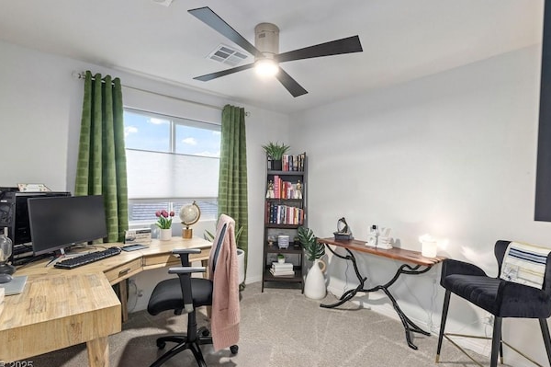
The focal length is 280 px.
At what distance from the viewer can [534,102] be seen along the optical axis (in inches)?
82.9

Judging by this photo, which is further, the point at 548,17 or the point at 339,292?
the point at 339,292

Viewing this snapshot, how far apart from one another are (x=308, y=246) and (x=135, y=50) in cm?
277

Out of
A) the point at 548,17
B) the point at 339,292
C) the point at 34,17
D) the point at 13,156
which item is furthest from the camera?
the point at 339,292

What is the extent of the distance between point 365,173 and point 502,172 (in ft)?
4.20

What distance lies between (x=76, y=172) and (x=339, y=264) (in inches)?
119

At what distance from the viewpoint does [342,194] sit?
352 cm

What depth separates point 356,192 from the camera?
133 inches

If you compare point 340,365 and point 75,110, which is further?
point 75,110

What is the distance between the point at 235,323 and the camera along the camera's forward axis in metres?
2.05

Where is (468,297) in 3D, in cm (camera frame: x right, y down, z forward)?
(131, 77, 190)

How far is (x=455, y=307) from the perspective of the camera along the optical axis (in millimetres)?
2511

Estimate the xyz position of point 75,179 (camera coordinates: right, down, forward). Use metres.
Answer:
(-1.83, -0.03, 2.58)

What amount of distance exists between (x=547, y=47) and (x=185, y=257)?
7.62ft

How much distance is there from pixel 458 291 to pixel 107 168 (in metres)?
3.11

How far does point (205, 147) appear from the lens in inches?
139

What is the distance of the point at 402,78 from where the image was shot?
283 cm

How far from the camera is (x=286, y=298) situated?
3.35m

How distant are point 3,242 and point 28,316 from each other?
2.14ft

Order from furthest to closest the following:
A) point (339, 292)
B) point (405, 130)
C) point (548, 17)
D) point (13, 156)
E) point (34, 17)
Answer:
point (339, 292)
point (405, 130)
point (13, 156)
point (34, 17)
point (548, 17)

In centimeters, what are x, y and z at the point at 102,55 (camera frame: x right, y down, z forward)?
(-153, -113, 248)

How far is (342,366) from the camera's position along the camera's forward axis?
6.91 ft
